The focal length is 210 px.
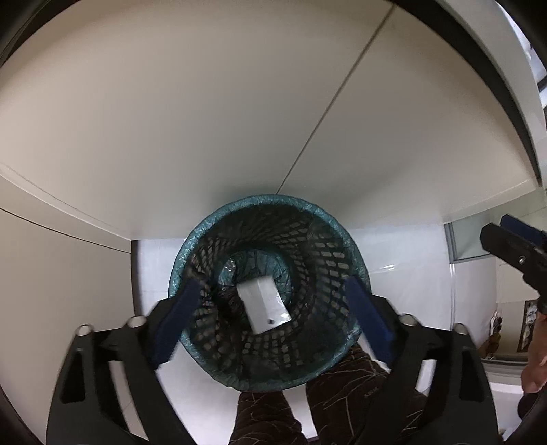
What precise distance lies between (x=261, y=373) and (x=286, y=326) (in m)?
0.166

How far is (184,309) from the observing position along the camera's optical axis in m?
0.091

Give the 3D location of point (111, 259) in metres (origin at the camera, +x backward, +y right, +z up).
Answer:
(-0.467, -0.456, -0.100)

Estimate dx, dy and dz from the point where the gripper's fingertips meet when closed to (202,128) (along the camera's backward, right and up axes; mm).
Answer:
(-32, -59, 119)

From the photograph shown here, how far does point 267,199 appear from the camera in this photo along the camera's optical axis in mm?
282

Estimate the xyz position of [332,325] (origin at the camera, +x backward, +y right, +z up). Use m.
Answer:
(-0.315, 0.103, -0.168)

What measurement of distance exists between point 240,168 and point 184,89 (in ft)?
0.432

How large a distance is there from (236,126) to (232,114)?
1.6 cm

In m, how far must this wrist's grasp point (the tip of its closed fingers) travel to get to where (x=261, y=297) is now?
0.326

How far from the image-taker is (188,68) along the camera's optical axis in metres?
0.100

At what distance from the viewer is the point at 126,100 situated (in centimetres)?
10.8

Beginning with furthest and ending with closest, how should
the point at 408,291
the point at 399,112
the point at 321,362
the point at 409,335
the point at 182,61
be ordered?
the point at 408,291 → the point at 321,362 → the point at 399,112 → the point at 182,61 → the point at 409,335

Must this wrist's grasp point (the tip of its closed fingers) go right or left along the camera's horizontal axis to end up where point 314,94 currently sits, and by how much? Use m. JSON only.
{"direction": "right", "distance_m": 0.033}

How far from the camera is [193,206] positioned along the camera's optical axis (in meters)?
0.351

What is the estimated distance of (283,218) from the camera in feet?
1.080

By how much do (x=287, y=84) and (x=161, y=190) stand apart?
0.757ft

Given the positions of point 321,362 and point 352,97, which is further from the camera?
point 321,362

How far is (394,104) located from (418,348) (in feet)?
0.594

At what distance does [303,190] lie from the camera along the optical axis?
330 millimetres

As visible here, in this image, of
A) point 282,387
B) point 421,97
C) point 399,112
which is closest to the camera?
point 421,97

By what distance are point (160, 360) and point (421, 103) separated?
252 millimetres

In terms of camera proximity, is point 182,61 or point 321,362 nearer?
point 182,61

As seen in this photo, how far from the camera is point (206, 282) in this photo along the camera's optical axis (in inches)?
14.97

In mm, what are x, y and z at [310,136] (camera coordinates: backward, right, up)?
(-193, 39, 87)

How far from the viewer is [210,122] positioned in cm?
15.7

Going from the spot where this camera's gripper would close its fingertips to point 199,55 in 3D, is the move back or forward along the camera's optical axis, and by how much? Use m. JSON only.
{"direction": "back", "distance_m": 0.039}

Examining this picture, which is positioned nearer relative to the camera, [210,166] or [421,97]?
[421,97]
